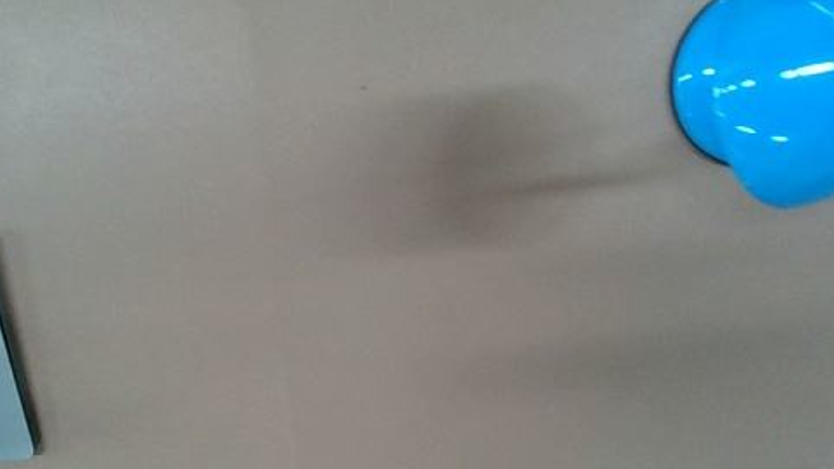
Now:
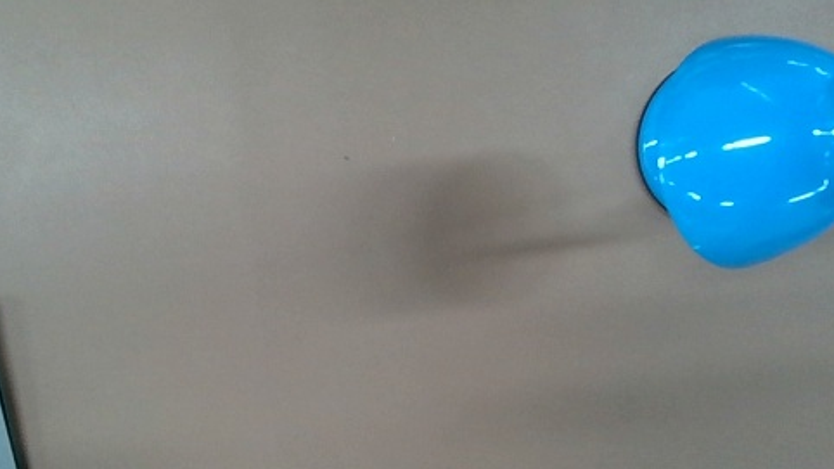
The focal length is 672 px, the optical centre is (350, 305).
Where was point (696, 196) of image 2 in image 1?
[749, 130]
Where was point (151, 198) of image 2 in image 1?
[156, 127]
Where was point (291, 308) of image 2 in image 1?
[303, 246]
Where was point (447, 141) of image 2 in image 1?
[470, 70]
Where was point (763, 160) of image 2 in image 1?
[828, 89]
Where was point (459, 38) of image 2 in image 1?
out of view
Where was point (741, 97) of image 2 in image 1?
[808, 19]
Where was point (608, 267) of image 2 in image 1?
[633, 208]
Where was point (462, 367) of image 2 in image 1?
[478, 310]
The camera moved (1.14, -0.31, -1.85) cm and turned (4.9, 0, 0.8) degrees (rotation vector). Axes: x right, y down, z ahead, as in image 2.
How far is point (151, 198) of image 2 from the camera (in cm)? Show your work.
In image 1: (156, 127)
Lens distortion: small
With the camera's turn undone = (156, 127) rotated by (-4.9, 0, -0.8) degrees = (158, 190)
Disparity in y = 190 − 198 = -8 px, too small to triangulate
Estimated depth ≈ 56.5 cm
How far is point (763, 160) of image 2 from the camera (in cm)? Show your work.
In image 1: (828, 89)
Lens distortion: small
With the camera's turn undone = (828, 89) rotated by (-4.9, 0, -0.8) degrees = (814, 144)
Disparity in x = 814 − 763 = 51 px
Pixels from centre = 814 − 350 = 464 px
Depth = (focal length × move right − pixels from centre × move ahead) / disparity = (672 × 1.14 − 464 × (-1.85)) / 51 = (766.08 − (-858.4)) / 51 = 1624.48 / 51 = 31.9 cm
